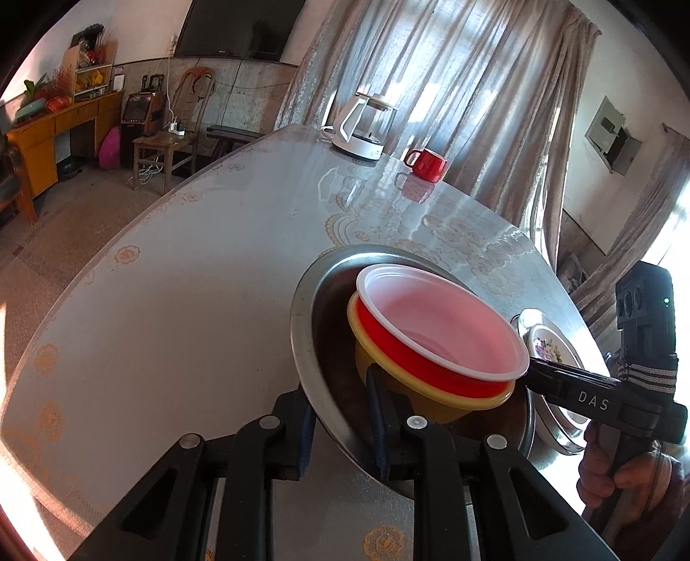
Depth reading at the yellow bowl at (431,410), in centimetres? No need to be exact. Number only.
11
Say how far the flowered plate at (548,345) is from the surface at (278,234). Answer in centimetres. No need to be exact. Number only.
38
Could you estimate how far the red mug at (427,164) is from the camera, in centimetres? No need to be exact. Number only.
67
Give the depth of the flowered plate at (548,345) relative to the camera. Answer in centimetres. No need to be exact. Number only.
28
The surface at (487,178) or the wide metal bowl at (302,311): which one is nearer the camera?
wide metal bowl at (302,311)
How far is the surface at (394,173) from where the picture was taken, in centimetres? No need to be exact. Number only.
61
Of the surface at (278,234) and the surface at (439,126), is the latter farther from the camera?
Yes
